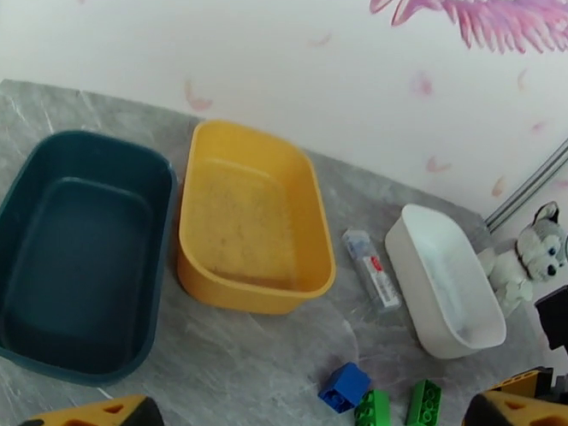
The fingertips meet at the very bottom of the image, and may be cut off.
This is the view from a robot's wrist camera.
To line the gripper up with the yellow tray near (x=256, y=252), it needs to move 70 mm left.
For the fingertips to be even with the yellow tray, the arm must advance 303 mm.
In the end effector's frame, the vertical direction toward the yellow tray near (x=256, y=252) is down.
